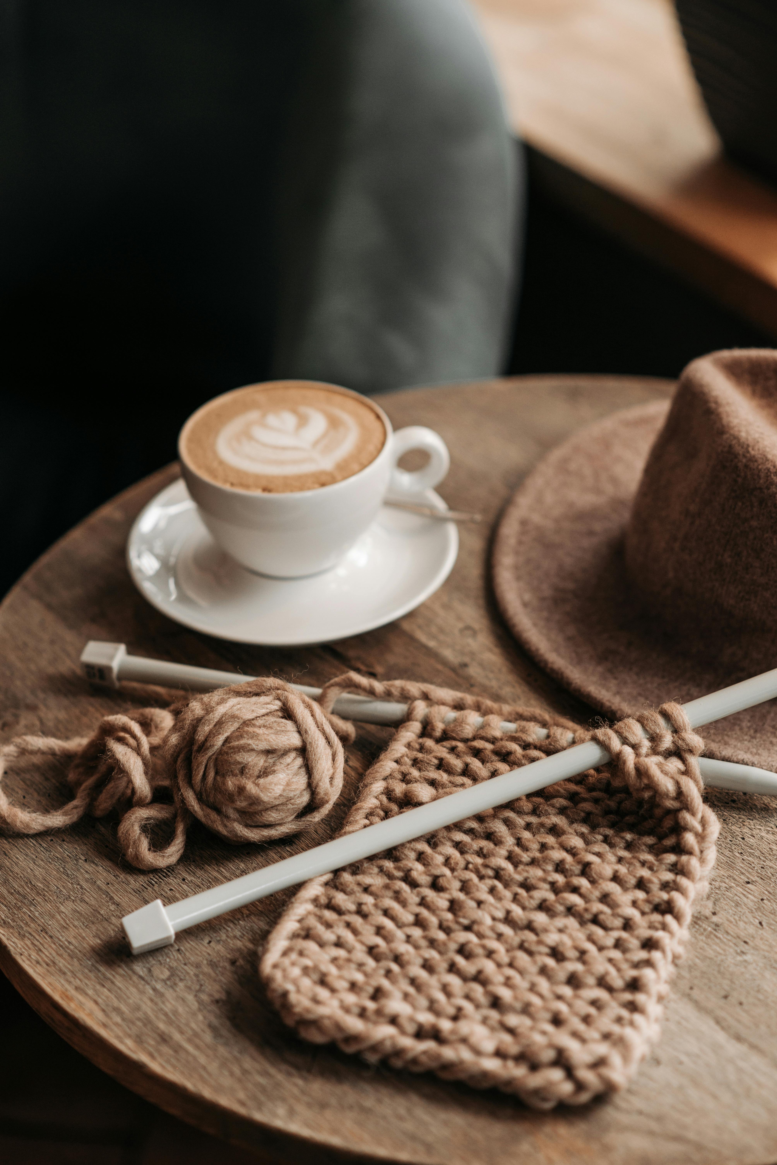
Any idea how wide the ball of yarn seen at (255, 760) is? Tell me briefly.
Something like 2.8 inches.

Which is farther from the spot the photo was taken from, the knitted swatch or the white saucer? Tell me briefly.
The white saucer is further.

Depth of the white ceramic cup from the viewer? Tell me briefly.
Somewhere near 23.0 inches.

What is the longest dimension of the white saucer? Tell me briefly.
6.1 inches or so.

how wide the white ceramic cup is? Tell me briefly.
It measures about 3.5 inches.

